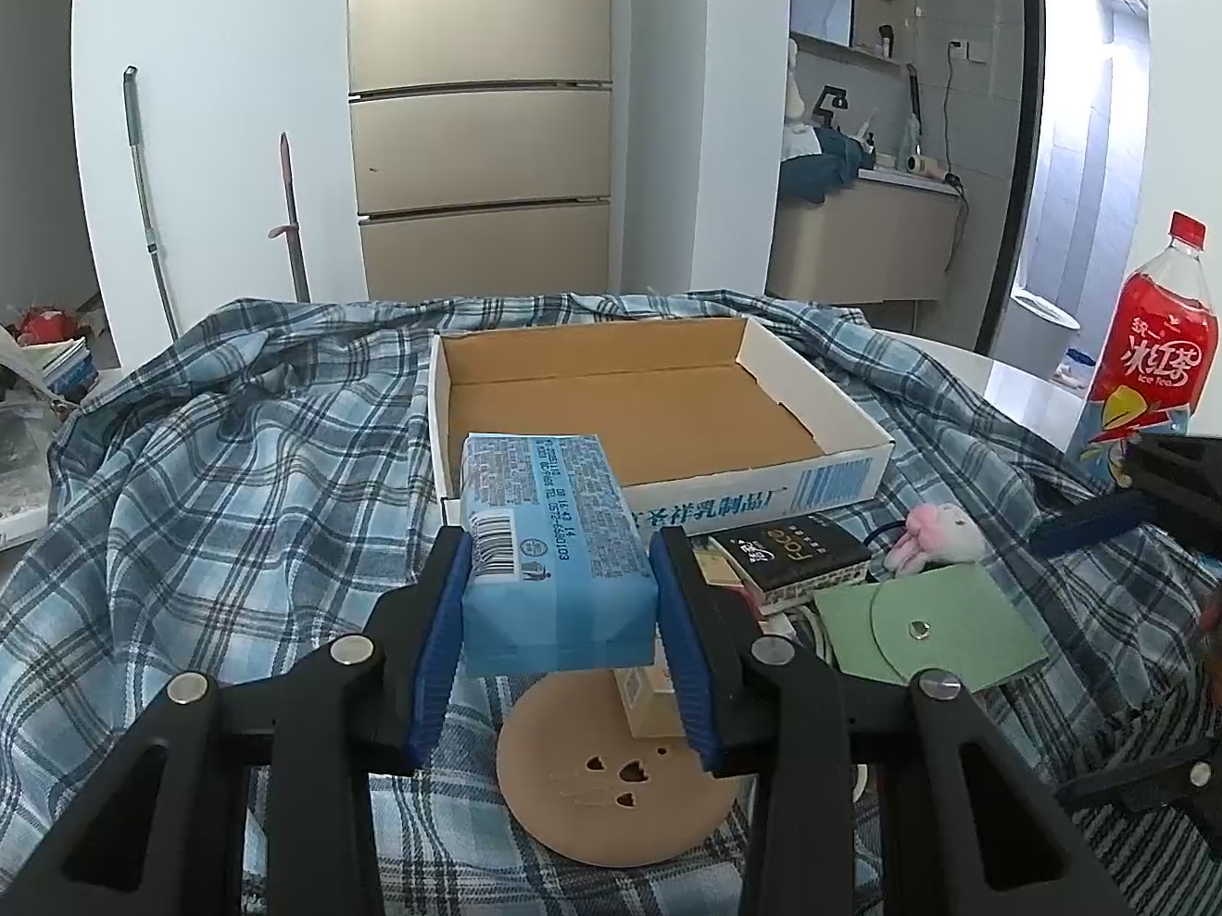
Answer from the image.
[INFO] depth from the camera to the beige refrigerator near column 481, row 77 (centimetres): 96.3
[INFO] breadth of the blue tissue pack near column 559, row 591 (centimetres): 3.7
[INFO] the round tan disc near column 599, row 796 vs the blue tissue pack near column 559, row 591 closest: blue tissue pack
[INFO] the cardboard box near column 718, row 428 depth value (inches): 14.2
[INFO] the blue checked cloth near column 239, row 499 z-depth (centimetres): 28.6
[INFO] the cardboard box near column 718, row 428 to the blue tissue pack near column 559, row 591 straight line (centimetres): 27.3
